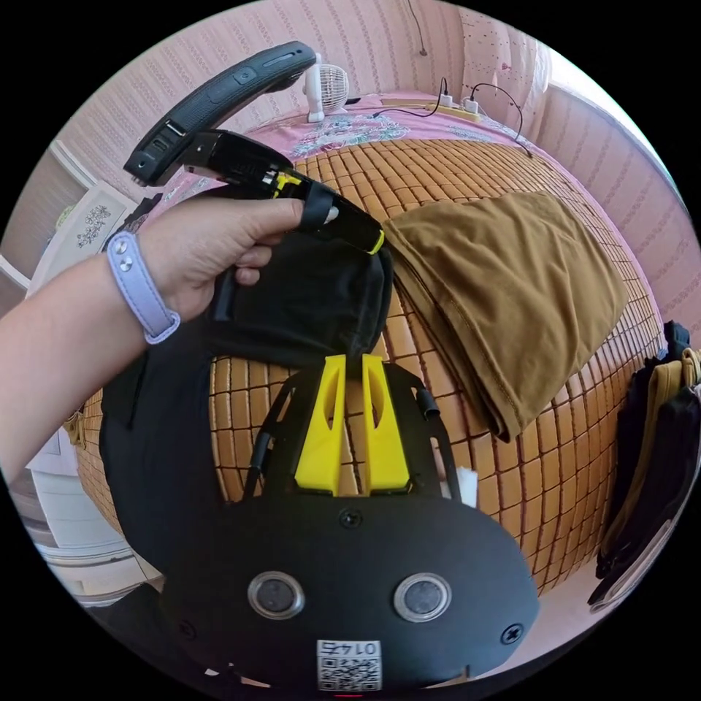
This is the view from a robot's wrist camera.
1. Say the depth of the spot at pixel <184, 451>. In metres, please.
I'd say 0.196 metres.
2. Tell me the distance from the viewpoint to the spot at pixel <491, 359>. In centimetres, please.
Maybe 14.4 centimetres.
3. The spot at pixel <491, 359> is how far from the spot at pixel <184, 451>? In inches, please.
Roughly 14.0 inches.
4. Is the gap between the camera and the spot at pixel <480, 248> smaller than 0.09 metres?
nope
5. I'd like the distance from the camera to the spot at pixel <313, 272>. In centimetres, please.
Approximately 22.1 centimetres.
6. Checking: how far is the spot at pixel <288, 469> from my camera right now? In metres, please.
The spot at pixel <288, 469> sits about 0.061 metres away.
